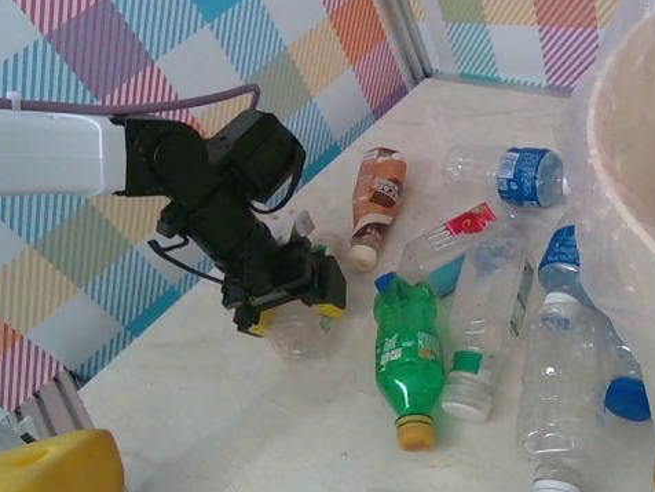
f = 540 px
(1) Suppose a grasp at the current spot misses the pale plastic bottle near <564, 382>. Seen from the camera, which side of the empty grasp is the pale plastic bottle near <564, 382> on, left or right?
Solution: right
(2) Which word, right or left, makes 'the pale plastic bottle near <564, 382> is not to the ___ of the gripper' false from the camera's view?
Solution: right
